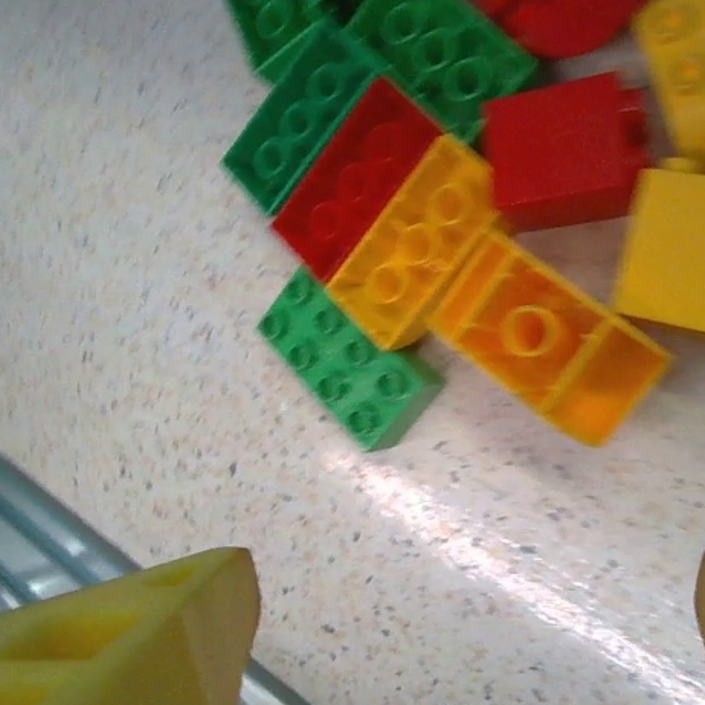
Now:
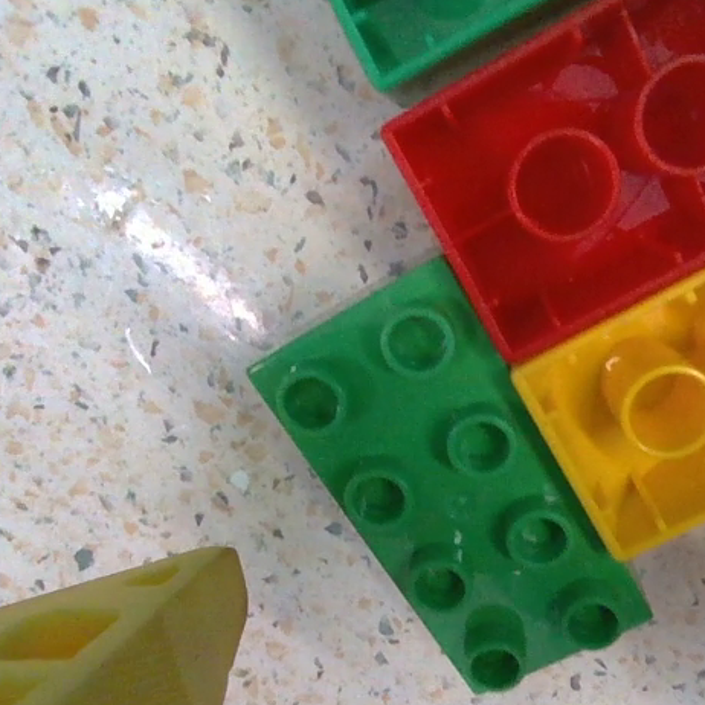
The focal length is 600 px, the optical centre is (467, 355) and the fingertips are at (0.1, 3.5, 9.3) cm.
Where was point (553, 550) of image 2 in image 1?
[367, 358]
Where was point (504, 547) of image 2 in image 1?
[352, 365]
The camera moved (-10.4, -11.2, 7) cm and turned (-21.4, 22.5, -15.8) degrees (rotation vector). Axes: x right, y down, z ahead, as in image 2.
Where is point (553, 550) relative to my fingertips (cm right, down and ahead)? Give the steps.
In image 1: (367, 358)
Lens distortion: small
Without the rotation = (367, 358) rotated by (21.4, -22.5, 15.8) degrees = (111, 28)
Disparity in y = 28 - 550 = -522 px
Pixels from centre = 28 - 355 = -327 px
Depth = (focal length * move down - pixels from centre * move ahead) / disparity = (600 * (-11.2) - (-327) * 7) / (-522) = (-6720 - (-2289)) / (-522) = -4431 / (-522) = 8.5 cm
Right of the camera = (x - centre x) * depth / focal length = (553 - 467) * 8.5 / 600 = 1.2 cm
Down from the camera = (y - centre y) * depth / focal length = (550 - 355) * 8.5 / 600 = 2.8 cm
From the fingertips = (right, down, depth) - fingertips = (1.2, 2.8, 8.5) - (0.1, 3.5, 9.3) = (1.1, -0.7, -0.8) cm
Would the fingertips close on that exact spot? yes
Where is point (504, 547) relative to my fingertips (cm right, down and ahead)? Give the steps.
In image 1: (352, 365)
Lens distortion: small
Without the rotation = (352, 365) rotated by (21.4, -22.5, 15.8) degrees = (88, 29)
Disparity in y = 29 - 547 = -518 px
Pixels from centre = 29 - 355 = -326 px
Depth = (focal length * move down - pixels from centre * move ahead) / disparity = (600 * (-11.2) - (-326) * 7) / (-518) = (-6720 - (-2282)) / (-518) = -4438 / (-518) = 8.6 cm
Right of the camera = (x - centre x) * depth / focal length = (504 - 467) * 8.6 / 600 = 0.5 cm
Down from the camera = (y - centre y) * depth / focal length = (547 - 355) * 8.6 / 600 = 2.8 cm
From the fingertips = (right, down, depth) - fingertips = (0.5, 2.8, 8.6) - (0.1, 3.5, 9.3) = (0.4, -0.7, -0.7) cm
Would the fingertips close on that exact spot? yes
